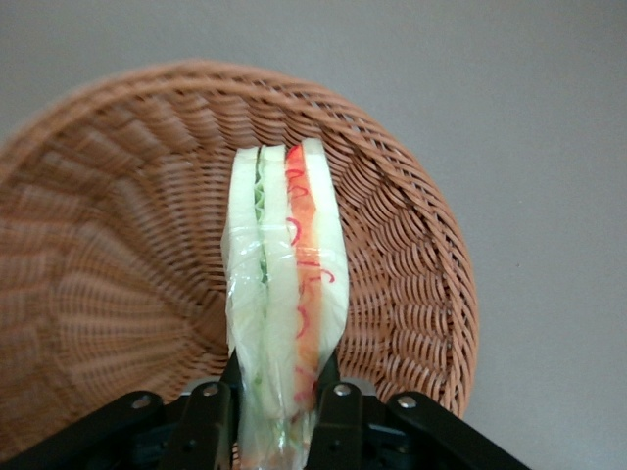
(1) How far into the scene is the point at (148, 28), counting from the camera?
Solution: Roughly 240 millimeters from the viewpoint.
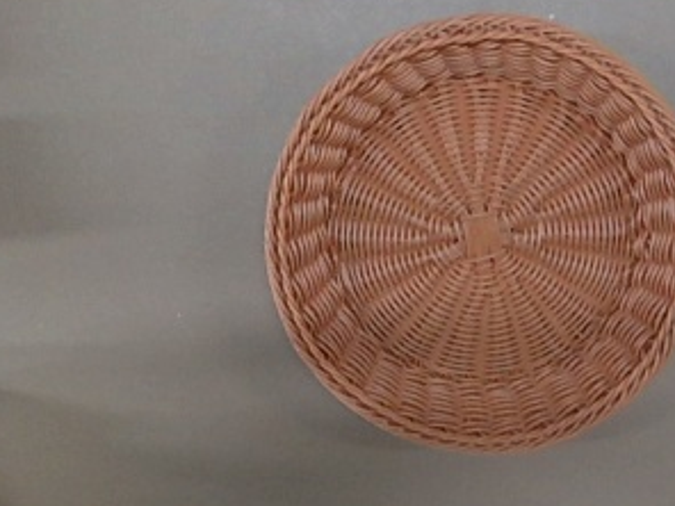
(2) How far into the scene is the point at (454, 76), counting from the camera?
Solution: Roughly 594 millimeters from the viewpoint.
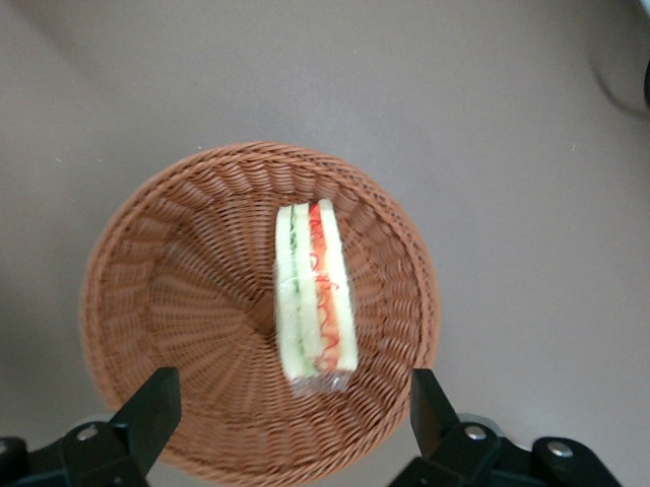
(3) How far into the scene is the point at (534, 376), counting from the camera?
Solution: Roughly 406 millimeters from the viewpoint.
